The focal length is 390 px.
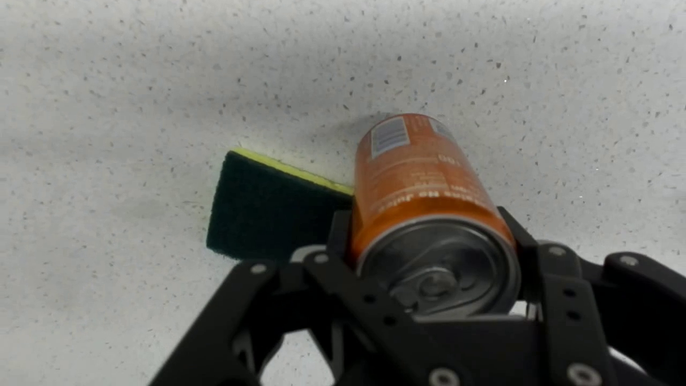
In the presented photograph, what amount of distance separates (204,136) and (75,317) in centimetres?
18.5

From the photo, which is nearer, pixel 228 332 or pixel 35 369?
pixel 228 332

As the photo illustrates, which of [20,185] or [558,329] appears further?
[20,185]

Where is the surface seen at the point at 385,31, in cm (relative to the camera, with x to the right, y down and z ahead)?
(2.0, -8.2, 19.9)

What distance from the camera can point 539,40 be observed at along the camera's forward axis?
198 mm

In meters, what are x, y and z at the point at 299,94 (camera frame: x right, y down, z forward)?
(-0.025, -0.054, 0.215)

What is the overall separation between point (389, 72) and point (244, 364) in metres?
0.162

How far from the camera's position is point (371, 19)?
19.6 centimetres

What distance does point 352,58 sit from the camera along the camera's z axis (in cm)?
20.5

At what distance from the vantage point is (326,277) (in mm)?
113

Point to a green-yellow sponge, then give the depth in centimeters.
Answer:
(274, 209), 22.6 centimeters

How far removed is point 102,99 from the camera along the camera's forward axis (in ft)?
0.726

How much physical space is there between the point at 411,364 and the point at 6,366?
15.48 inches

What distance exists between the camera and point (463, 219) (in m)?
0.125

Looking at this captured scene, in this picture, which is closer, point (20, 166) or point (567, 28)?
point (567, 28)

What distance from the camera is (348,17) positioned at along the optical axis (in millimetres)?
196

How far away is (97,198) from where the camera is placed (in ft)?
0.814

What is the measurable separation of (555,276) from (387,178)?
0.218 ft
